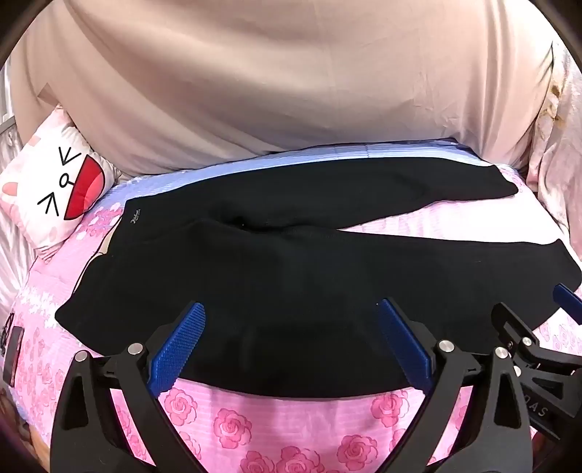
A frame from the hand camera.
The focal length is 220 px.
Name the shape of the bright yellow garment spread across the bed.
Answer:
The garment is black, not yellow; it has two long, spread parts.
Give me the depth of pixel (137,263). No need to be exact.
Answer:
Its depth is about 25 centimeters.
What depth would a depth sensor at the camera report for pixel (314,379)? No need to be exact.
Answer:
Looks like 15 centimeters.
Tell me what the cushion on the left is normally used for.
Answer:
It is normally used to support or rest the head or back.
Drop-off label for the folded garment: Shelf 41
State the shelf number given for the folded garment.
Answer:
The folded garment should go on shelf 41.
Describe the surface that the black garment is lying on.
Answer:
It is lying on a bed with a patterned fabric cover.
